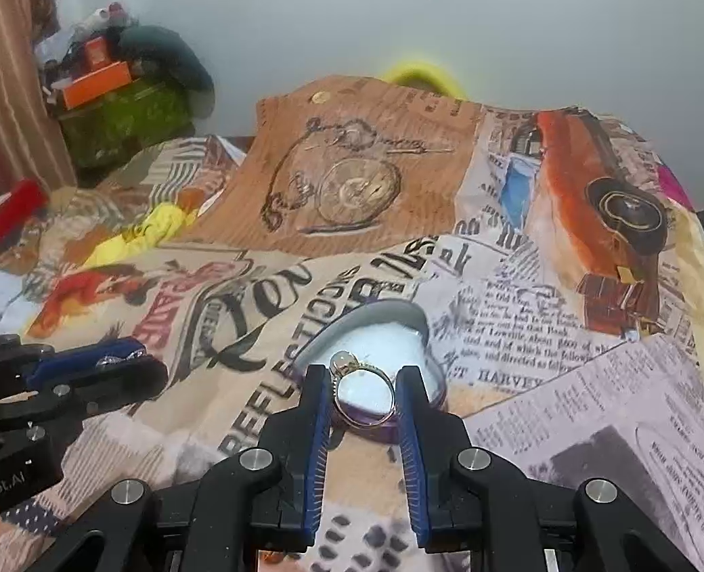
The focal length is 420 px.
distance from camera to the tin at <370, 334> (cm)? Format: JSON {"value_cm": 29.8}
Which is further off, pixel <254, 55> or pixel <478, 2>? Format: JSON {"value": "pixel <254, 55>"}
How much is the distance from pixel <281, 133> to the tin at <370, 334> (cm)? Format: JSON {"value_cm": 48.5}
Which would the camera see as farther away: pixel <603, 98> or pixel <157, 354>? Format: JSON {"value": "pixel <603, 98>"}
Does the camera see pixel <409, 141> from a shorter distance than pixel <119, 86>? Format: JSON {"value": true}
